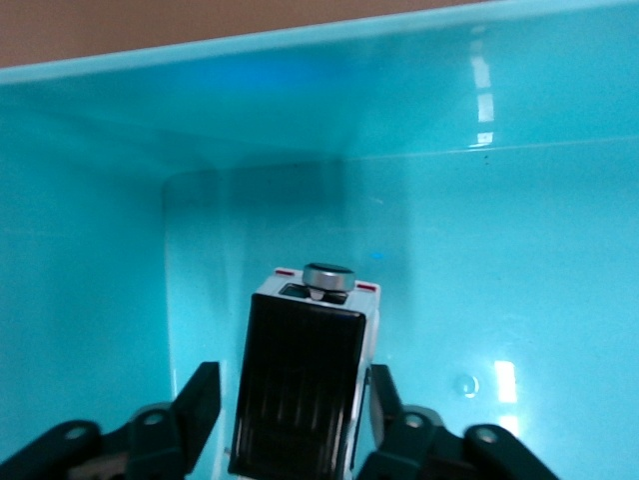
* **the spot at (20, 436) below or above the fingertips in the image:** below
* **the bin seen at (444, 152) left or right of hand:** right
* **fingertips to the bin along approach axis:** 47 mm
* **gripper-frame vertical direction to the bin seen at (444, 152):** up
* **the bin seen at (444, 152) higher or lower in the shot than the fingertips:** higher
